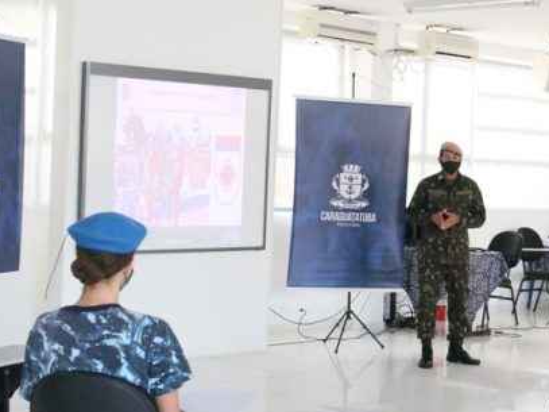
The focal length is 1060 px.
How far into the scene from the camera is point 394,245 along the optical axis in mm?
7718

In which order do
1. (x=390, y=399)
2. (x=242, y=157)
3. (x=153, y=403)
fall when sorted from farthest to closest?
(x=242, y=157)
(x=390, y=399)
(x=153, y=403)

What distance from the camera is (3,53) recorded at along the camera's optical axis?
5.54m

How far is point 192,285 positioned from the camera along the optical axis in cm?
716

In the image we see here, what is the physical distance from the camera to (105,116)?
6.63m

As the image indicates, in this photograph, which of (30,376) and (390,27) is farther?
(390,27)

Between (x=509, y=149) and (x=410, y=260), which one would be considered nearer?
(x=410, y=260)

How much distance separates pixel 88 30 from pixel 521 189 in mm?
6028

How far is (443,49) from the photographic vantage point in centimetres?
924

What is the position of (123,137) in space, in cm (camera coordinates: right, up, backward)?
(-96, 44, -672)

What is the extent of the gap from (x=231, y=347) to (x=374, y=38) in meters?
2.93

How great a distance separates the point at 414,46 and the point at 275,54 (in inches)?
106

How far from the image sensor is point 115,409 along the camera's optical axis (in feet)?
8.18

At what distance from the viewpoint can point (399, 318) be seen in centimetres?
894

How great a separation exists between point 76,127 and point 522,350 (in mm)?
3785

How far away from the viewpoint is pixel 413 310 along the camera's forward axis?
902 cm

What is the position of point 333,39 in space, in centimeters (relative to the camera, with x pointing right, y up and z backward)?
(48, 133, -850)

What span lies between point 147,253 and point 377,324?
9.17 feet

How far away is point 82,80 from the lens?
6.54 metres

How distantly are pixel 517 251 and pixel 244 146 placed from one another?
3226mm

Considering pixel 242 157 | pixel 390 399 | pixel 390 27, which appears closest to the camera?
pixel 390 399

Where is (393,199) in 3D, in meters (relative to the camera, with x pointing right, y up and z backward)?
(0.86, 0.05, -7.69)

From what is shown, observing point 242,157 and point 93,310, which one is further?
point 242,157
